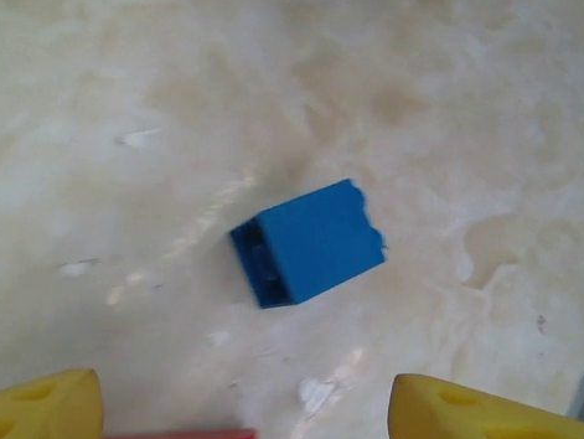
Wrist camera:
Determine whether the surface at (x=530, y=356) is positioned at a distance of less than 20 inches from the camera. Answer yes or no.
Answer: yes
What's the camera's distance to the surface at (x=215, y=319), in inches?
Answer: Roughly 6.8 inches.
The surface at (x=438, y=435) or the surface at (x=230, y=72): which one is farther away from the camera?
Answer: The surface at (x=230, y=72), I'd say.
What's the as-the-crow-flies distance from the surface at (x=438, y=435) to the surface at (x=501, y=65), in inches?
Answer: About 9.4 inches apart.
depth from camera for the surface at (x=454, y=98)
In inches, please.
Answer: Looks like 9.7 inches.
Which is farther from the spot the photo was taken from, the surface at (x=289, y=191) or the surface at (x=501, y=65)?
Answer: The surface at (x=501, y=65) is further.
